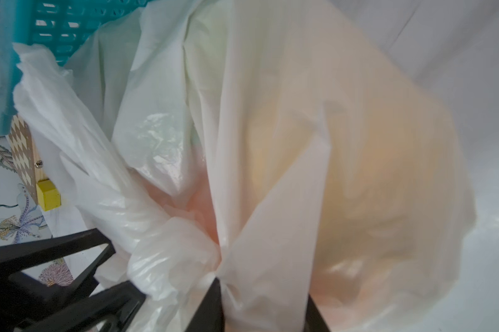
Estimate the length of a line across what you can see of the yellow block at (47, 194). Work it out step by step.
Real span ~ 6.5 cm
Edge pixels: (44, 180), (51, 209)
Apparent span = sqrt((51 - 44)**2 + (209 - 180)**2) = 30 px
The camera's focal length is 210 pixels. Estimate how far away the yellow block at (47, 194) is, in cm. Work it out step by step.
Distance from the camera = focal length * real span / apparent span = 210 * 6.5 / 30 = 45.5 cm
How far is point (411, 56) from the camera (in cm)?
10.3
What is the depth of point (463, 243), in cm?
11.3
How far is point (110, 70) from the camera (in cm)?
11.2
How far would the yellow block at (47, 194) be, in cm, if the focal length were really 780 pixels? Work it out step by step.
Distance from the camera = focal length * real span / apparent span = 780 * 6.5 / 30 = 169.0 cm
